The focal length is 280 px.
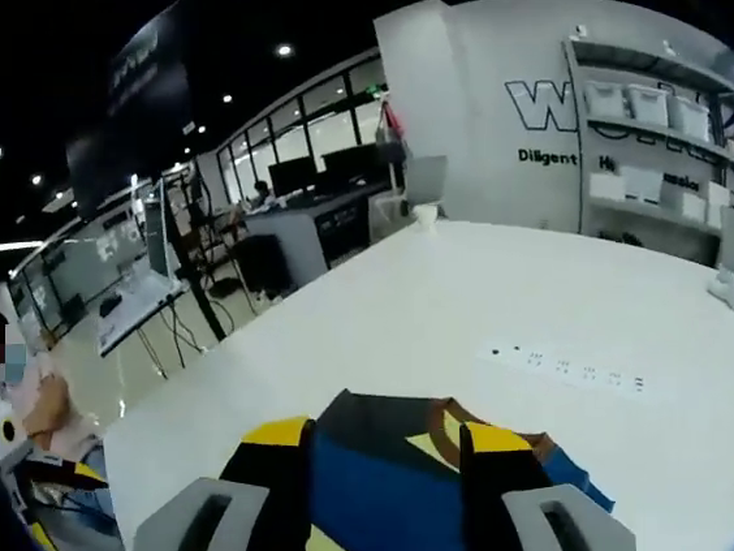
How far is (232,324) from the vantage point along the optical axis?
2139 mm

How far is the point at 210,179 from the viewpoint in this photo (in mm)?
5359

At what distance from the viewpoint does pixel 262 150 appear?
15.810 ft

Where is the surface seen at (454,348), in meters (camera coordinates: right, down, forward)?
(0.128, 0.105, 0.377)

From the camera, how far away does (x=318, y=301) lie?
0.592 metres

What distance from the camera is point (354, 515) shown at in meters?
0.183

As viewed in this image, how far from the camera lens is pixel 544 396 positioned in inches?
10.10

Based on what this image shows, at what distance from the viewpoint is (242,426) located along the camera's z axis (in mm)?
308

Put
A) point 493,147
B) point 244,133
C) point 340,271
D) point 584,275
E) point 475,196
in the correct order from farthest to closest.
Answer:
point 244,133, point 475,196, point 493,147, point 340,271, point 584,275

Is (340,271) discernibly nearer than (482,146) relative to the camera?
Yes

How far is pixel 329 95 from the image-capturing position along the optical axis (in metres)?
3.392

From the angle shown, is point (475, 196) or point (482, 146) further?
point (475, 196)

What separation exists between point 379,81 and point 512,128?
6.225ft

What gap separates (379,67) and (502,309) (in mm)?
3584

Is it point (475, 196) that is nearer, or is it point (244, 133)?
point (475, 196)

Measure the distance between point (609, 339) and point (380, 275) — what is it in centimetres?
49.9

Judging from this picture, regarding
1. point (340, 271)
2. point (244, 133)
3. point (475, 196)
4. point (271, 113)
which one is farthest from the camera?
point (244, 133)

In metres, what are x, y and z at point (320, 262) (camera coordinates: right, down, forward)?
(-0.374, -0.107, 2.213)

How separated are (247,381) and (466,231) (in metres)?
0.738

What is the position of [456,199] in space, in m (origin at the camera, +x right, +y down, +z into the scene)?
(0.840, -0.732, 2.471)

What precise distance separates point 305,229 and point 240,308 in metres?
1.007

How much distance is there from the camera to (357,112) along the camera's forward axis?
328.7 centimetres

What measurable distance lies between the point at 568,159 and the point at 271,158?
4.811m
